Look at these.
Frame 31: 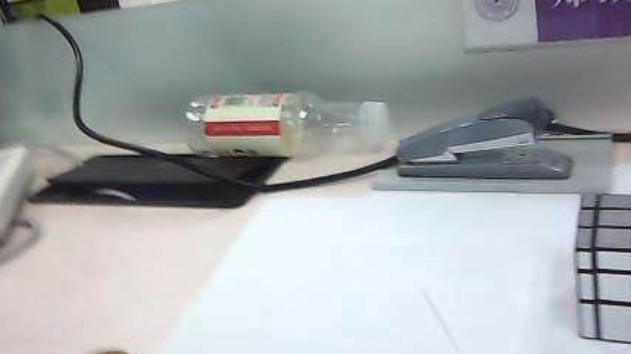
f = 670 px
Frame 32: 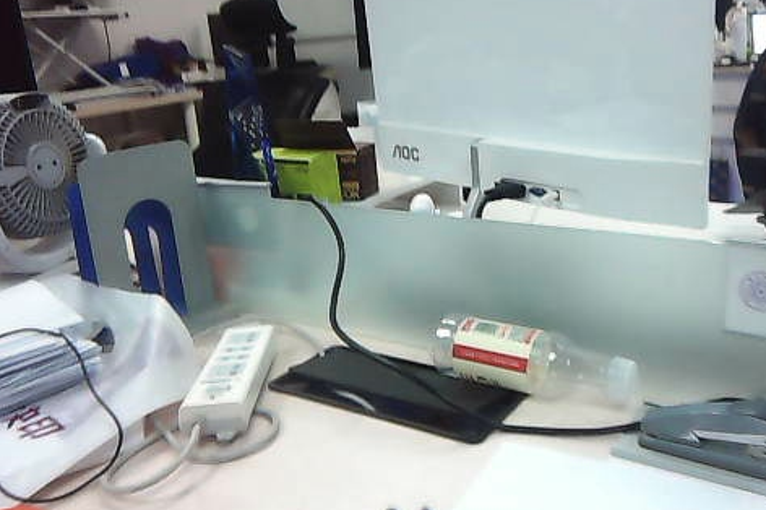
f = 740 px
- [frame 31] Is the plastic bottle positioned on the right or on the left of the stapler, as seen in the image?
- Left.
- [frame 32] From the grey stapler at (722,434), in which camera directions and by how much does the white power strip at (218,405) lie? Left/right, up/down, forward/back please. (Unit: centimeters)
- 43.8 centimetres to the left, 0.5 centimetres up and 7.9 centimetres forward.
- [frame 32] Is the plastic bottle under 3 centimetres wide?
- No.
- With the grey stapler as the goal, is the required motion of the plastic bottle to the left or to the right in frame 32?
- Right.
